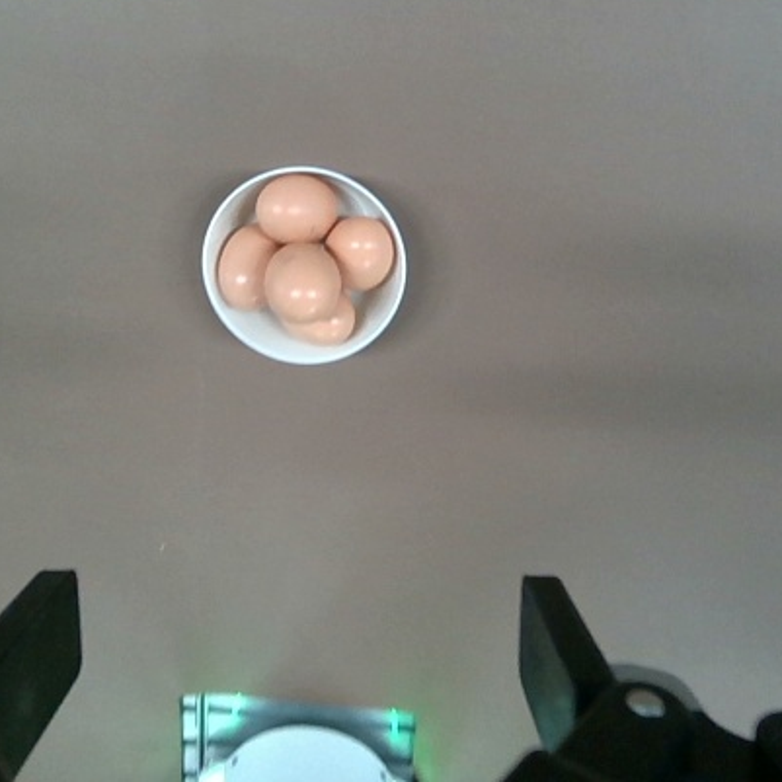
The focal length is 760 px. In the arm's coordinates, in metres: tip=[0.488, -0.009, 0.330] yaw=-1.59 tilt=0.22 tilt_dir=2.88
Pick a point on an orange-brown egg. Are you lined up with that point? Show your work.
Orange-brown egg: pixel (361, 244)
Where the gripper would land: (357, 260)
Offset right in the image ~ 0.003 m
Offset up in the image ~ 0.009 m
Image right, in the arm's axes = (cos(yaw), sin(yaw)) = (cos(-1.59), sin(-1.59)) = (-0.019, -1.000)
Image up, in the arm's axes = (-sin(yaw), cos(yaw)) = (1.000, -0.019)
Move = offset right * image right + offset up * image up = 0.003 * (-0.019, -1.000) + 0.009 * (1.000, -0.019) = (0.009, -0.003) m
New position = tip + move = (0.488, -0.009) + (0.009, -0.003) = (0.497, -0.012) m
Length of the move = sqrt(0.009**2 + (-0.003)**2) = 0.009 m
Lined up (within 0.02 m)? 0.009 < 0.02, so yes
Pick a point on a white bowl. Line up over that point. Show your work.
White bowl: pixel (258, 328)
Where the gripper would land: (357, 260)
Offset right in the image ~ -0.061 m
Offset up in the image ~ -0.045 m
Image right, in the arm's axes = (cos(yaw), sin(yaw)) = (cos(-1.59), sin(-1.59)) = (-0.019, -1.000)
Image up, in the arm's axes = (-sin(yaw), cos(yaw)) = (1.000, -0.019)
Move = offset right * image right + offset up * image up = -0.061 * (-0.019, -1.000) + (-0.045) * (1.000, -0.019) = (-0.044, 0.062) m
New position = tip + move = (0.488, -0.009) + (-0.044, 0.062) = (0.444, 0.053) m
Length of the move = sqrt((-0.044)**2 + 0.062**2) = 0.076 m
Lined up before the move (within 0.02 m)? 0.076 >= 0.02, so no
